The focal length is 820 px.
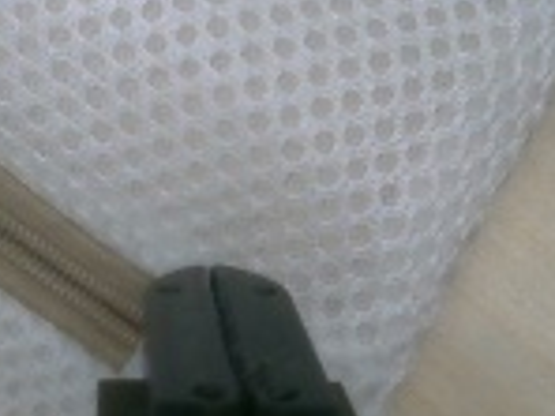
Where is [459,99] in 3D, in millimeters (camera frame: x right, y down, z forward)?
(23, -14, 115)

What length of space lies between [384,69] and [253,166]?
28 mm

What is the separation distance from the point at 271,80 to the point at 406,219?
2.7 cm

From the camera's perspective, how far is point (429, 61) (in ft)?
0.380

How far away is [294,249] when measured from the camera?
0.097 m

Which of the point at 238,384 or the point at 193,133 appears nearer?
the point at 238,384

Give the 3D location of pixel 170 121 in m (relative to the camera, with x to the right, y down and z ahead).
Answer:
(-0.013, -0.010, 0.097)

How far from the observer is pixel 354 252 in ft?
0.323

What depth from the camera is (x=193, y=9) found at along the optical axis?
10.0cm

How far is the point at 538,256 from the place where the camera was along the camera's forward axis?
0.387 ft

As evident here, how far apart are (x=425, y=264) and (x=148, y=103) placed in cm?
4.2

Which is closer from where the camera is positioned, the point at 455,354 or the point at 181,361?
the point at 181,361

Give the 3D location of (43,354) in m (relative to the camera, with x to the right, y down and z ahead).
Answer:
(-0.027, 0.017, 0.090)

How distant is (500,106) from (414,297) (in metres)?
0.029

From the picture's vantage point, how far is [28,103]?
0.096 metres

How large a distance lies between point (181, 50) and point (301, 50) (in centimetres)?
1.4

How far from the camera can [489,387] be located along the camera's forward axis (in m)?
0.115

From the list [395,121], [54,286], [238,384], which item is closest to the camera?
[238,384]

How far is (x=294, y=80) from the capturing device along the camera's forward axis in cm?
9.9

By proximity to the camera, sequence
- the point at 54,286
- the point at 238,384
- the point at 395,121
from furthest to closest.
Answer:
1. the point at 395,121
2. the point at 54,286
3. the point at 238,384

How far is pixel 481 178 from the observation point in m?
0.114
